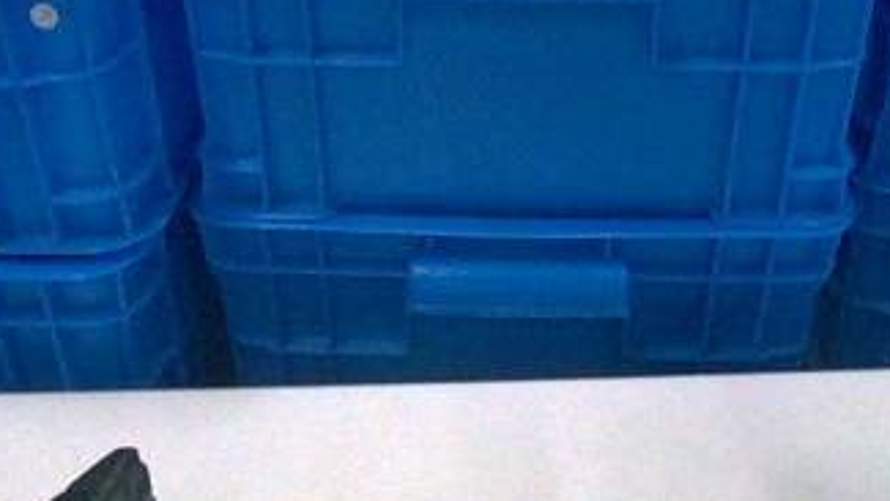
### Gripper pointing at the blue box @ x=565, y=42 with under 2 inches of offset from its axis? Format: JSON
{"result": false}

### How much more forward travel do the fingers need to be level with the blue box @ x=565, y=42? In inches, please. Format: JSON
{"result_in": 14.5}

